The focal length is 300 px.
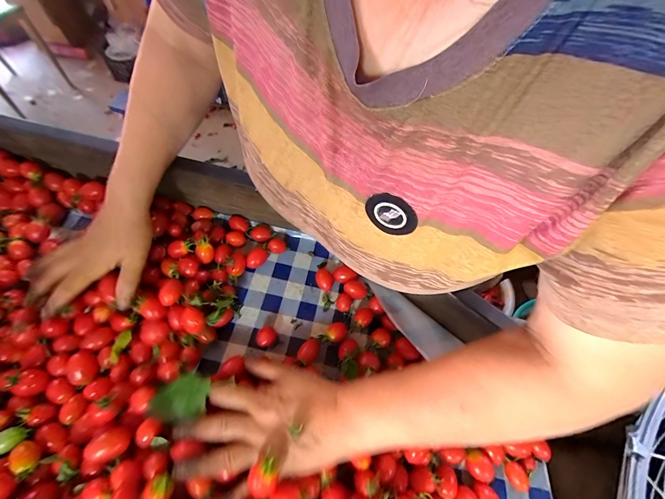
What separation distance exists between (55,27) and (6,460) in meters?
2.584

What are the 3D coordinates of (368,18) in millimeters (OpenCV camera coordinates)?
(20, -131, 171)

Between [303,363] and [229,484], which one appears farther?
[303,363]

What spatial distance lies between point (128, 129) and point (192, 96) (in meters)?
0.080

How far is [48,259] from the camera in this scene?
36.1 centimetres

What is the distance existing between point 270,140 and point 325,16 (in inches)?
3.62

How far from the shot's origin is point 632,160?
0.118 m

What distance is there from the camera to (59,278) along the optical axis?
341 millimetres

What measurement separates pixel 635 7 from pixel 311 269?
0.380m

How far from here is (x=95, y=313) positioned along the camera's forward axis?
35.0 cm

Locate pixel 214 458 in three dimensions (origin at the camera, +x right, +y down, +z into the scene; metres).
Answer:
(-0.105, 0.186, 0.267)

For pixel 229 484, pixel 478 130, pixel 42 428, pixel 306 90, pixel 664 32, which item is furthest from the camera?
pixel 42 428

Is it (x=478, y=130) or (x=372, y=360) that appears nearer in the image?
(x=478, y=130)

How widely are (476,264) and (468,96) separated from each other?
98mm

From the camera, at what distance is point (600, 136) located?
0.125 metres

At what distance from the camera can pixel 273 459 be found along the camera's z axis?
24.9cm

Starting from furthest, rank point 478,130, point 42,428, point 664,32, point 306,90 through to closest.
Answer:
point 42,428 > point 306,90 > point 478,130 > point 664,32

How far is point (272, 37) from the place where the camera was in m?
0.196

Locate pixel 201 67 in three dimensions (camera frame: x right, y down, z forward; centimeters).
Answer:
(-14.8, -20.4, 33.8)

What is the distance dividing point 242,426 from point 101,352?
0.643 feet

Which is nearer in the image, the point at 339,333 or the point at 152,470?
the point at 152,470

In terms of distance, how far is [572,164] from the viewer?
5.31 inches

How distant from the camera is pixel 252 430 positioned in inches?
11.05
